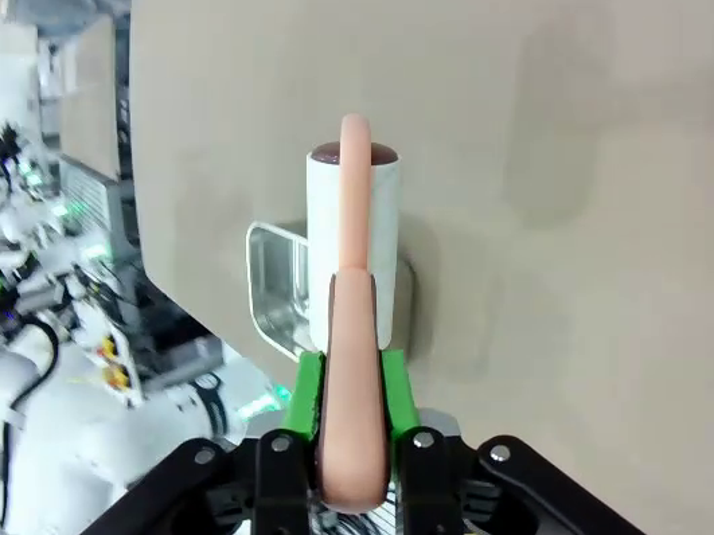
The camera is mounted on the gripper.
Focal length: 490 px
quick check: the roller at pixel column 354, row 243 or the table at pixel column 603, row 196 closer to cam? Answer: the roller
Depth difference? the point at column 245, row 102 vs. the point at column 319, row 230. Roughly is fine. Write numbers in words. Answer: twelve inches
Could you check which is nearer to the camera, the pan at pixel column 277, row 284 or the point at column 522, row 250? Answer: the point at column 522, row 250
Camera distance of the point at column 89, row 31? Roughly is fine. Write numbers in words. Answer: fifty-nine inches
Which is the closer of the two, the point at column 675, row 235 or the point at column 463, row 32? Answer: the point at column 675, row 235
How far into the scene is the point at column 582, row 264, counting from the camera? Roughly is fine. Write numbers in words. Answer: twelve inches
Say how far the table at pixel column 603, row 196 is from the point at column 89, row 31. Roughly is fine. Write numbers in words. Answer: seventy-four inches
